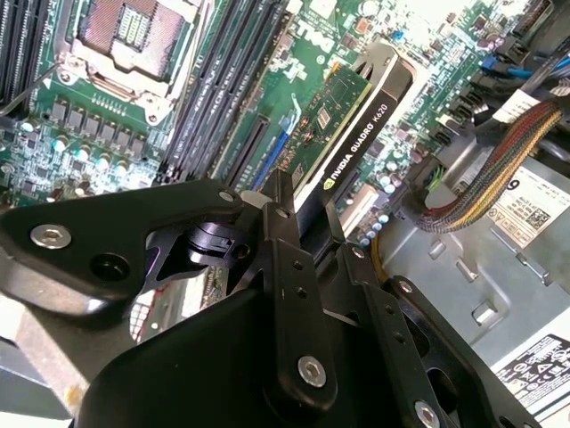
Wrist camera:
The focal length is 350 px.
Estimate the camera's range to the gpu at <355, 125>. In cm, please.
12.5 cm
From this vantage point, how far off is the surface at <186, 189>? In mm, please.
104 mm
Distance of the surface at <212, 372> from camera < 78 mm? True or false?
true
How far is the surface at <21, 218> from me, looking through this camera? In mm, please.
64 mm
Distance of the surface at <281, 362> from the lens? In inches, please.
2.4 in
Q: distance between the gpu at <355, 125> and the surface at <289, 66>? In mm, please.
127 mm
